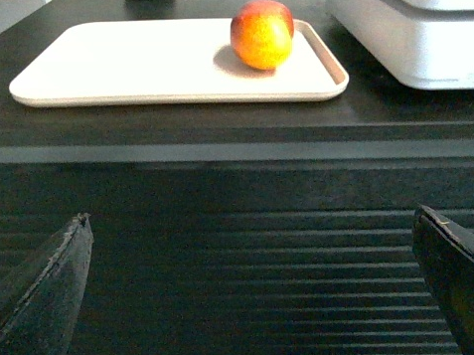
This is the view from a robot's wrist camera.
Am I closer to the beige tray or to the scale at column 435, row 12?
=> The scale is nearer.
